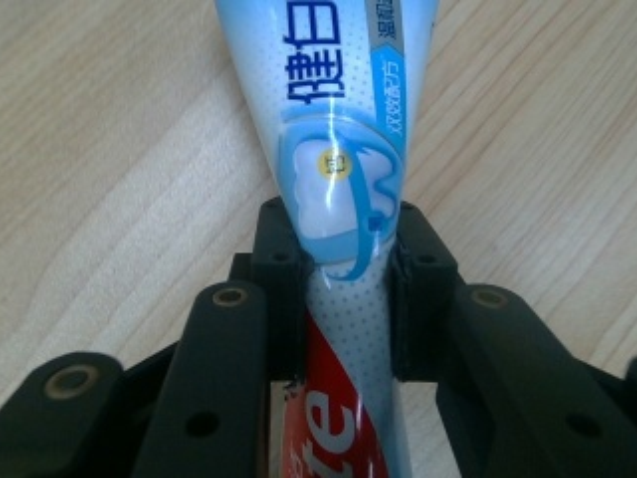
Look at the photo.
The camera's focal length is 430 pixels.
Prompt: I want to know how far the spot at pixel [371, 72] is from the camera.
Response: 3.3 inches.

Prompt: If I'm looking through this camera, how far away is the spot at pixel [622, 84]?
Response: 5.5 inches.

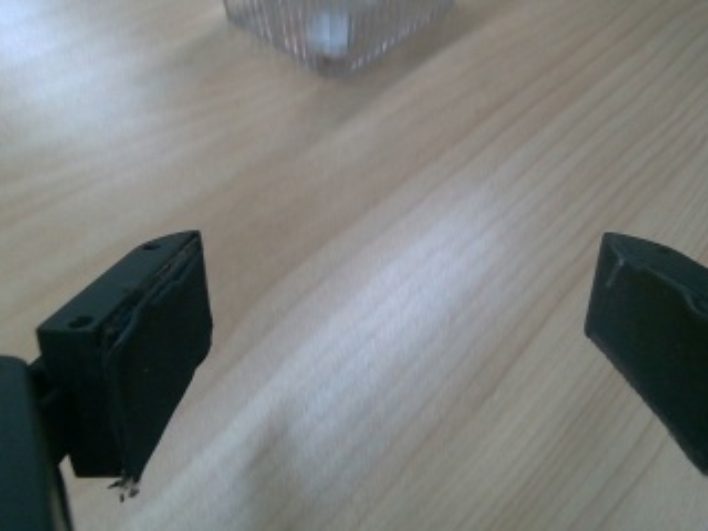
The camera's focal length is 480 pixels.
Prompt: I want to know how far the spot at pixel [445, 465] is from the camera.
Response: 5.4 inches.

Prompt: If I'm looking through this camera, how far away is the spot at pixel [262, 483]?
Response: 5.3 inches.

